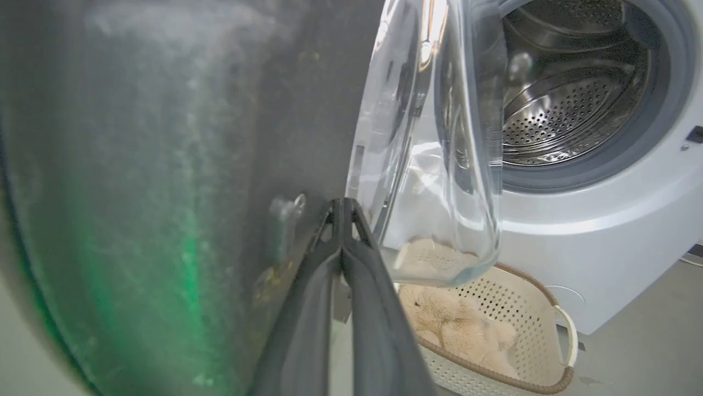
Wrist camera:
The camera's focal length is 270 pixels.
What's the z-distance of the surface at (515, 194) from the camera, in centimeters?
49.7 centimeters
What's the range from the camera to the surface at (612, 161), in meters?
0.408 meters
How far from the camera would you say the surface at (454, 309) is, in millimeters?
479 millimeters
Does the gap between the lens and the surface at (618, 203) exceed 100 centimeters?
No
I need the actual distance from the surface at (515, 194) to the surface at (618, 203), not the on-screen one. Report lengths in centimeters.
15.7 centimeters
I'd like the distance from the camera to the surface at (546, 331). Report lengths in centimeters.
48.3 centimeters
